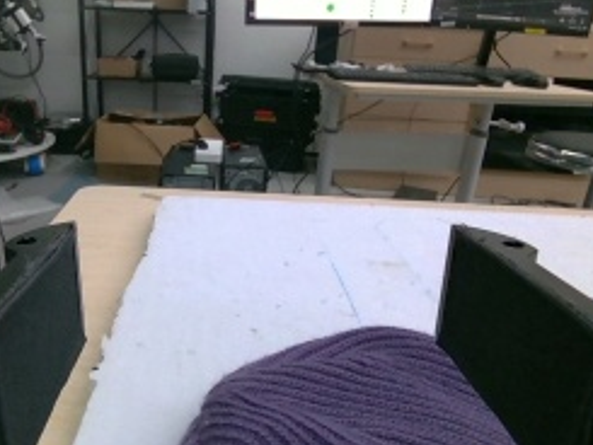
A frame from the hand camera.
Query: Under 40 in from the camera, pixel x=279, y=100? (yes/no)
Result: No.
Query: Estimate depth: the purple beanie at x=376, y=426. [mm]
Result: About 194 mm.
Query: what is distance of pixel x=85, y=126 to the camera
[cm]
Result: About 292.7 cm.
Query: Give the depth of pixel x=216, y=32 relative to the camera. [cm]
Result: About 300.9 cm.
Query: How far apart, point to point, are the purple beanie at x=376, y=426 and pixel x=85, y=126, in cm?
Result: About 307.5 cm.
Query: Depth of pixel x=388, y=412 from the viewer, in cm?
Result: About 20.3 cm.
